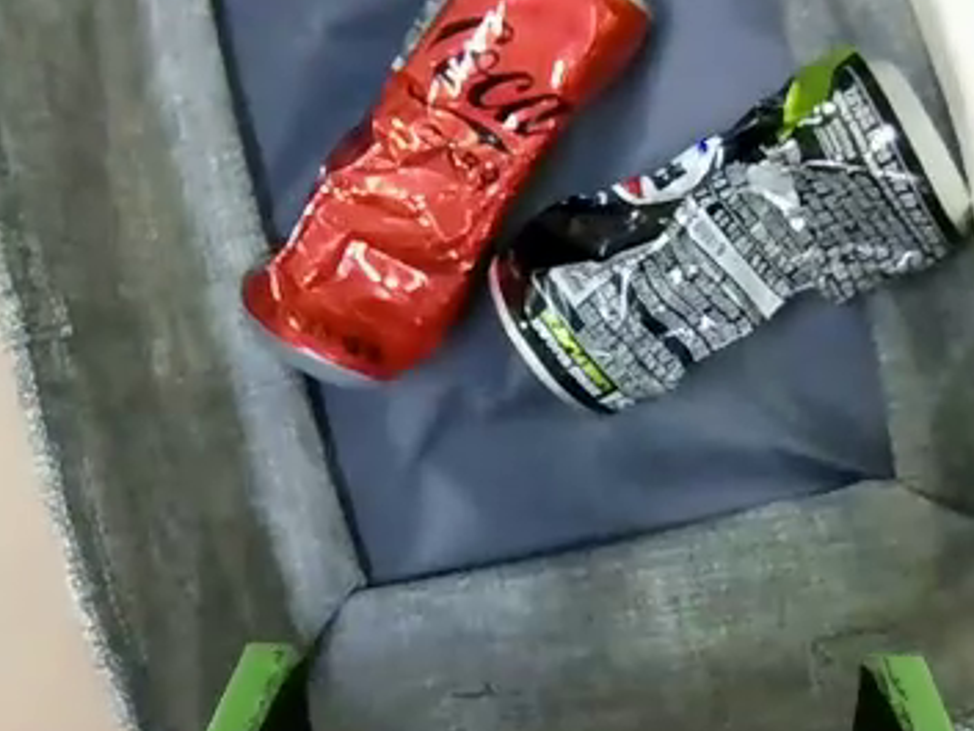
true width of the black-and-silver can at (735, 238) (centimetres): 4
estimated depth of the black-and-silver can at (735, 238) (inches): 9
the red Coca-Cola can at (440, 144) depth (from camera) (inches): 9
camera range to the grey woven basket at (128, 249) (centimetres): 27
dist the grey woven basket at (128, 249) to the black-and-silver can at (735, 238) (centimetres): 17
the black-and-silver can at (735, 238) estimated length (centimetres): 11
